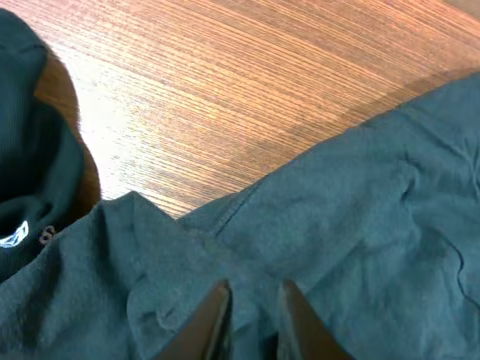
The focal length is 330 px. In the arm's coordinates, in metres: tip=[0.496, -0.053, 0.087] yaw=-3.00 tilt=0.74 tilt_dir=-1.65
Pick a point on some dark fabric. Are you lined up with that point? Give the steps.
Dark fabric: pixel (10, 151)
Where the gripper would land if lowered vertically: (223, 282)
Gap right in the picture ≈ -0.107 m
Gap up in the picture ≈ 0.060 m
Picture right, in the arm's axes = (cos(yaw), sin(yaw)) = (cos(-3.00), sin(-3.00)) = (-0.990, -0.141)
Picture up, in the arm's axes = (-sin(yaw), cos(yaw)) = (0.141, -0.990)
Move = gap right * picture right + gap up * picture up = -0.107 * (-0.990, -0.141) + 0.060 * (0.141, -0.990) = (0.114, -0.044) m
Target = tip + move = (0.496, -0.053) + (0.114, -0.044) = (0.610, -0.097) m
Length of the move = sqrt(0.114^2 + (-0.044)^2) = 0.122 m
Lined up (within 0.02 m)? 0.122 >= 0.02, so no
